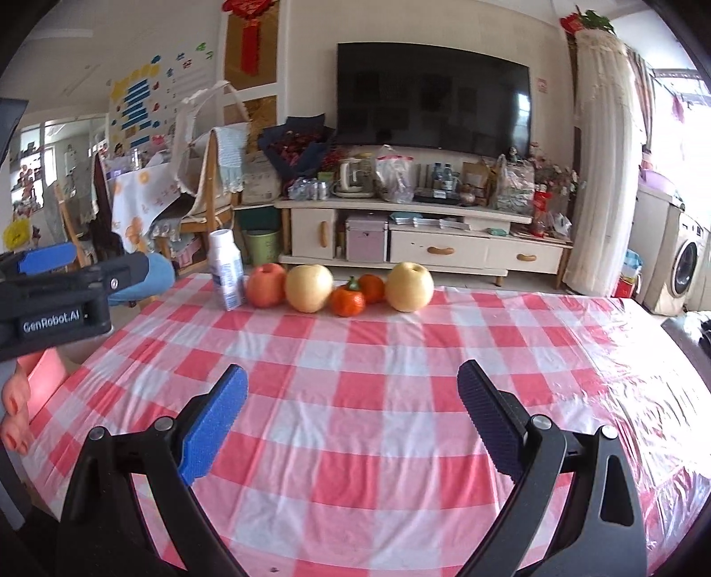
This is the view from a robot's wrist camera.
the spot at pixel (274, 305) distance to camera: 45 cm
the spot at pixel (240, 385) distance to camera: 10 cm
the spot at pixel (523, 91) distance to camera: 114 cm
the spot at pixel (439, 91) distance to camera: 125 cm
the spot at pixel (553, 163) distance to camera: 133 cm
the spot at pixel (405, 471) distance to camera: 21 cm
